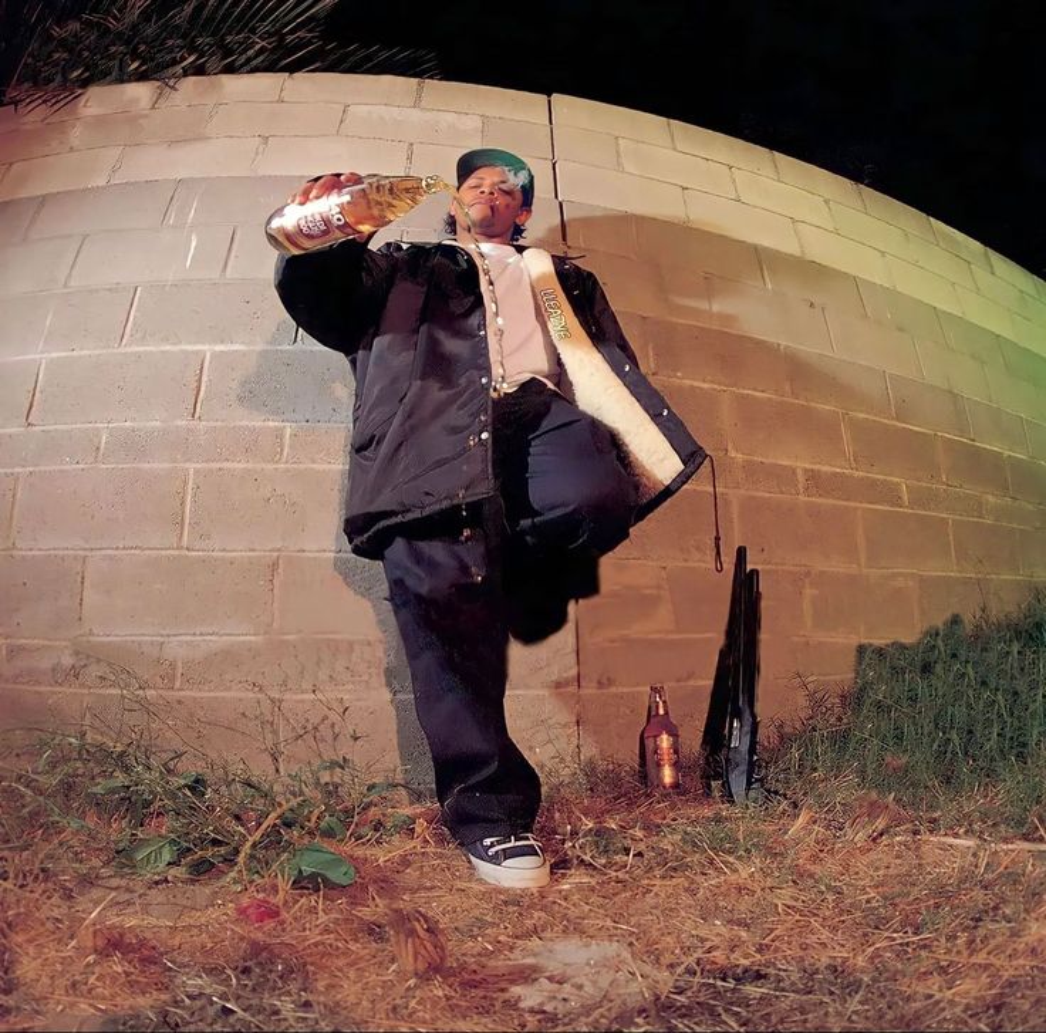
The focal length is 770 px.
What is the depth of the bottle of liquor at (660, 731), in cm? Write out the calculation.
Endpoints: (660, 686), (660, 790)
True span ≈ 32.6 cm
Apparent span = 790 − 686 = 104 px
Depth = focal length × true span / apparent span = 770 × 32.6 / 104 = 241.4 cm
